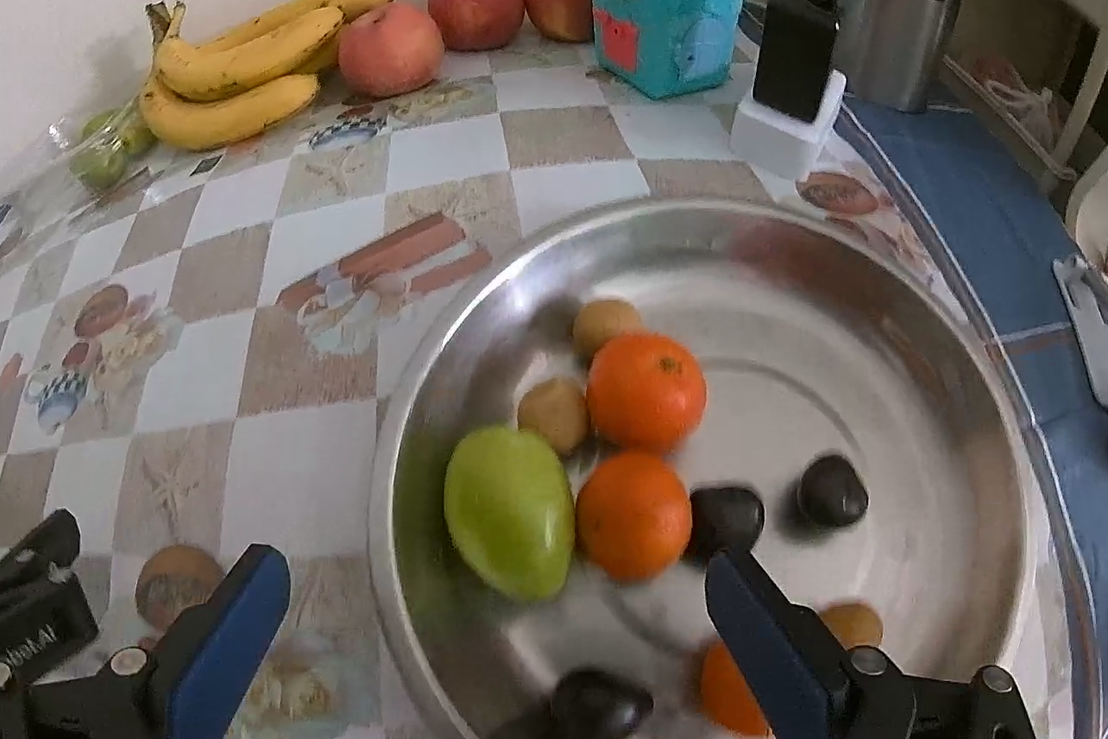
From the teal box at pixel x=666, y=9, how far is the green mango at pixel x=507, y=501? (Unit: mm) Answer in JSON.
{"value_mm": 274}

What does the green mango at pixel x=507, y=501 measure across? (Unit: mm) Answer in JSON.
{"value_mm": 38}

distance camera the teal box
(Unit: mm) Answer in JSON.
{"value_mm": 223}

